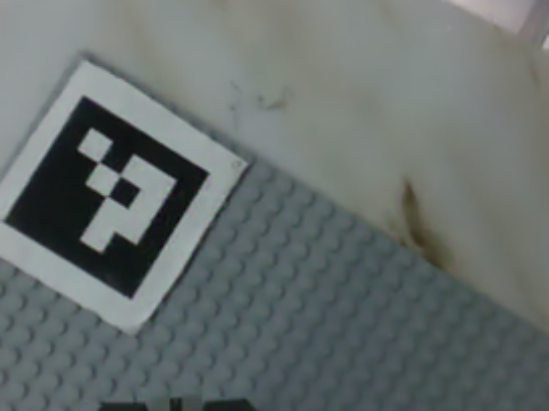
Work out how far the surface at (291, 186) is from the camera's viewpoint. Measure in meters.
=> 0.309m.
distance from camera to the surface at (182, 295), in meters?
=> 0.305m.
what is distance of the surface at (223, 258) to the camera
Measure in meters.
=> 0.308m.
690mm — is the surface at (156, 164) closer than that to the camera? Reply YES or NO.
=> YES.
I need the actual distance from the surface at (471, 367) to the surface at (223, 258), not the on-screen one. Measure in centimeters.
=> 9.2cm.
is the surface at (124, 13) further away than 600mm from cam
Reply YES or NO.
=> NO.
